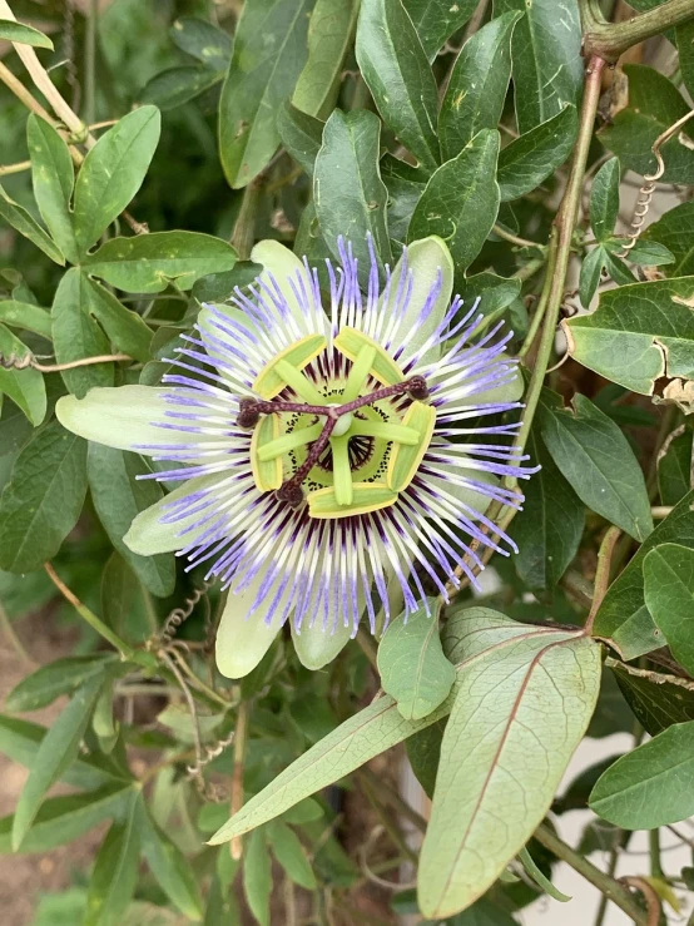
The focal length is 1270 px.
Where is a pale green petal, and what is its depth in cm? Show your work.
Pixel: (122, 417)
Edges: (55, 407), (204, 437)
Size in the image = sqrt((204 - 55)**2 + (437 - 407)**2) = 152 px
Physical size ~ 2.7 cm
Distance = focal length * physical size / size in the image = 1270 * 2.7 / 152 = 22.6 cm
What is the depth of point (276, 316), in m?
0.22
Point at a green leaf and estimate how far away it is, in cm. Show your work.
Pixel: (360, 741)
Edges: (209, 842), (521, 624)
Size in the image = sqrt((521 - 209)**2 + (842 - 624)**2) = 381 px
Physical size ~ 6.0 cm
Distance = focal length * physical size / size in the image = 1270 * 6.0 / 381 = 20.0 cm
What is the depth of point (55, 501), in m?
0.25
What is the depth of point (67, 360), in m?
0.23
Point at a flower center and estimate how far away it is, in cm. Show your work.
Pixel: (336, 431)
Edges: (241, 426), (431, 429)
Size in the image = sqrt((431 - 241)**2 + (429 - 426)**2) = 190 px
Physical size ~ 3.4 cm
Distance = focal length * physical size / size in the image = 1270 * 3.4 / 190 = 22.7 cm
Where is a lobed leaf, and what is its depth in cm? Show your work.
Pixel: (598, 463)
Edges: (546, 392), (648, 534)
Size in the image = sqrt((648 - 546)**2 + (534 - 392)**2) = 175 px
Physical size ~ 3.2 cm
Distance = focal length * physical size / size in the image = 1270 * 3.2 / 175 = 23.2 cm
